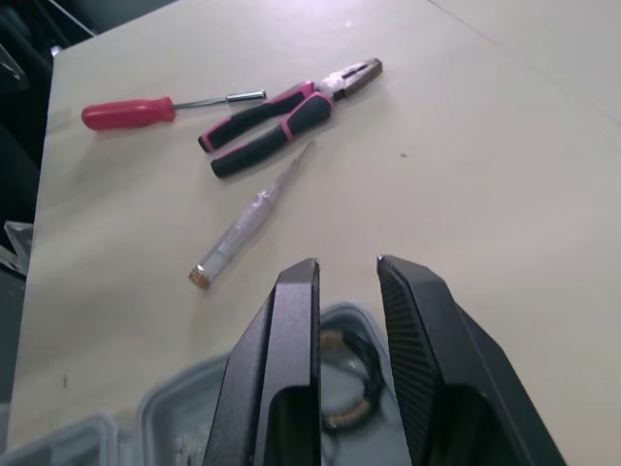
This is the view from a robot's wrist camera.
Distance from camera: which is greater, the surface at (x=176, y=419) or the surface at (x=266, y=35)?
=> Of the pair the surface at (x=176, y=419) and the surface at (x=266, y=35), the one farther out is the surface at (x=266, y=35).
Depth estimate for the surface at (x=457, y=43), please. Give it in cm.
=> The depth at the surface at (x=457, y=43) is 34.6 cm.
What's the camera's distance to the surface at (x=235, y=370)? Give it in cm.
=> The surface at (x=235, y=370) sits 6.5 cm from the camera.
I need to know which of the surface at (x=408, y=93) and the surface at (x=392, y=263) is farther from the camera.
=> Between the surface at (x=408, y=93) and the surface at (x=392, y=263), the more distant from the lens is the surface at (x=408, y=93).
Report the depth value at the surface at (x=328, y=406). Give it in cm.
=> The camera's distance to the surface at (x=328, y=406) comes out to 17.7 cm.
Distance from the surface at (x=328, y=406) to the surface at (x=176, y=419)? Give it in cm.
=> The vector from the surface at (x=176, y=419) to the surface at (x=328, y=406) has a length of 8.1 cm.
